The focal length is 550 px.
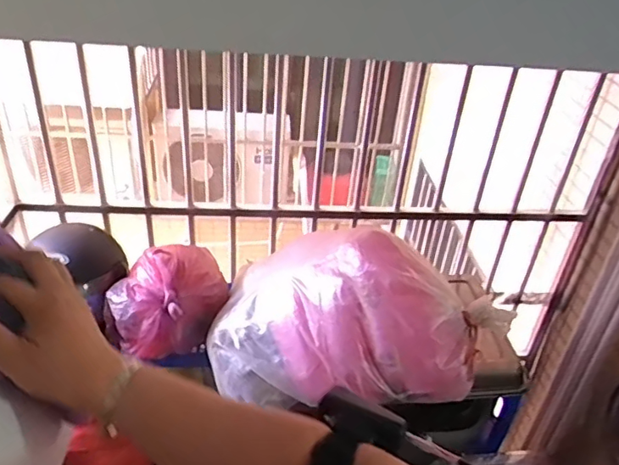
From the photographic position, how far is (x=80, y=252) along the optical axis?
1.281 metres

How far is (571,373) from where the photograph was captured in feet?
5.343

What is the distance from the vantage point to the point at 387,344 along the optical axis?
1.035m

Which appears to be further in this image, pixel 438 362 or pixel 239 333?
pixel 239 333

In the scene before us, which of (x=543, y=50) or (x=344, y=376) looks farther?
(x=344, y=376)

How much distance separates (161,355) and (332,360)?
41.0 centimetres

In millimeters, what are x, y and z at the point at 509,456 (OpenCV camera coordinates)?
(491, 549, 1340)

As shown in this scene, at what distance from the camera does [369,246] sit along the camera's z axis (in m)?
1.064

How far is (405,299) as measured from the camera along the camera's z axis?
3.295 ft

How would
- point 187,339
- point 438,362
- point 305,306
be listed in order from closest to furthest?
1. point 438,362
2. point 305,306
3. point 187,339

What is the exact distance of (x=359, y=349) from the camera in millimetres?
1062

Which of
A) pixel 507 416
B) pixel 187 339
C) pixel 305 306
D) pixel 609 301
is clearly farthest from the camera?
pixel 507 416

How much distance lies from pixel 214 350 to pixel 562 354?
1.043 meters

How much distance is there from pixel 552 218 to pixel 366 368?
2.374 ft

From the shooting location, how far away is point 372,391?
1076mm

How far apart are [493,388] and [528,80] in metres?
0.702

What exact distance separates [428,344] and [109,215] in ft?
2.942

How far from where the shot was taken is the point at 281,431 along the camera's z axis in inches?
15.47

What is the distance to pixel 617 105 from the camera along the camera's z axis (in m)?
1.395

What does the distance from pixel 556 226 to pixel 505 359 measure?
463 millimetres

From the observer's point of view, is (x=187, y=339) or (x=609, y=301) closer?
(x=187, y=339)

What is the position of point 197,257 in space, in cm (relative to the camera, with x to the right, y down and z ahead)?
(-26.2, 5.8, 127.0)

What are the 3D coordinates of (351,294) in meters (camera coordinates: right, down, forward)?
(0.083, 0.121, 1.074)
